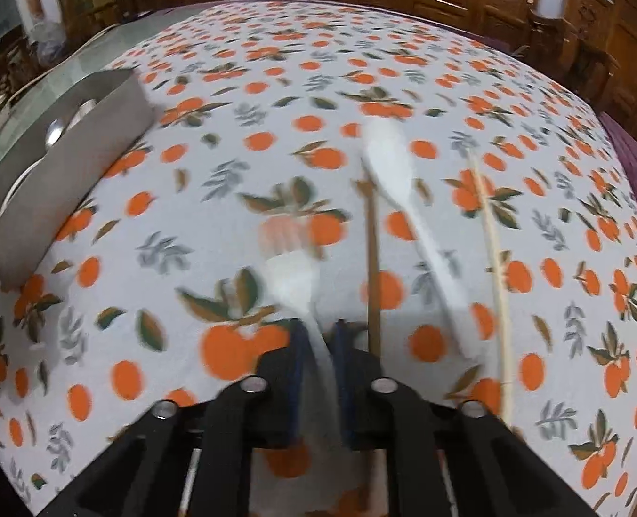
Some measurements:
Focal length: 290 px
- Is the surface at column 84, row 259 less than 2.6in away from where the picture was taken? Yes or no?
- No
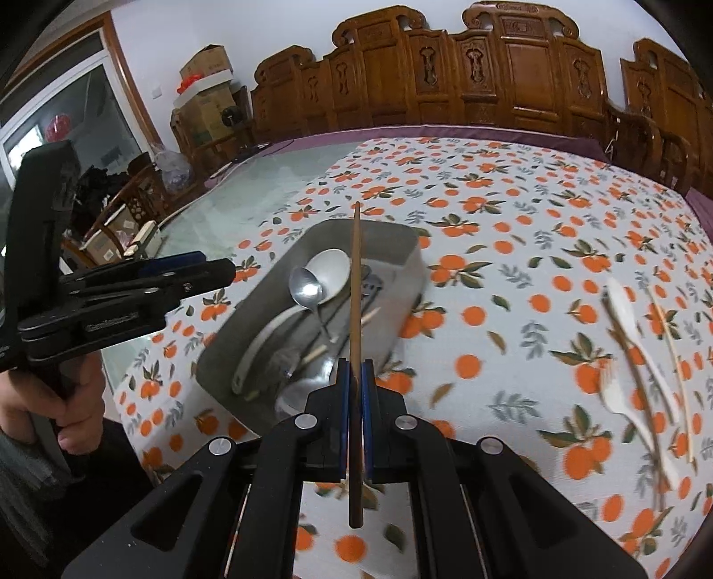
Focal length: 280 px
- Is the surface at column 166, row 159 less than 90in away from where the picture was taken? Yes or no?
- Yes
